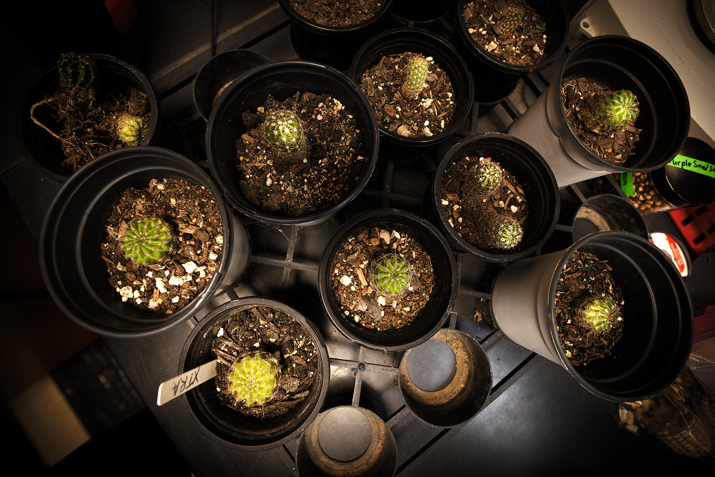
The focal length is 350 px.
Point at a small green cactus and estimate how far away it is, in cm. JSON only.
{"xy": [147, 241], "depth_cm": 20.1}
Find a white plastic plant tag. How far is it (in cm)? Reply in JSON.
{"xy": [185, 382], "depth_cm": 19.0}
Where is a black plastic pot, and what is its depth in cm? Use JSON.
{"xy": [89, 231], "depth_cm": 21.7}
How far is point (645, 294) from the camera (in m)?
0.25
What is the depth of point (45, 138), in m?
0.25
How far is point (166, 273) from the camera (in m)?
0.23
